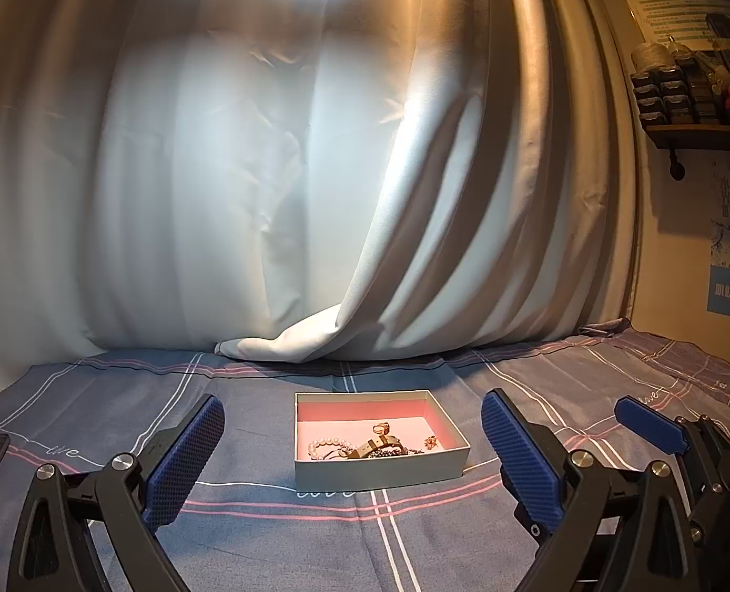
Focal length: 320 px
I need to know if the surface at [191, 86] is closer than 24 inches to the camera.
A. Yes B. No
A. Yes
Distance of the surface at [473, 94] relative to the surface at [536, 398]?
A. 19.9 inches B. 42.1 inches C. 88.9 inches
A. 19.9 inches
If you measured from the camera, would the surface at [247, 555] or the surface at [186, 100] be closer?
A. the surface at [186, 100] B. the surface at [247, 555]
B. the surface at [247, 555]
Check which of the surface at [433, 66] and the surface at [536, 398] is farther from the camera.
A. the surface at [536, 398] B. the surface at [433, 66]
A. the surface at [536, 398]
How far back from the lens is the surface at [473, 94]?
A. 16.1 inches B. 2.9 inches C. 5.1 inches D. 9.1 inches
A. 16.1 inches
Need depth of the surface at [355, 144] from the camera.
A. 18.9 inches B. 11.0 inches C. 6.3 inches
A. 18.9 inches
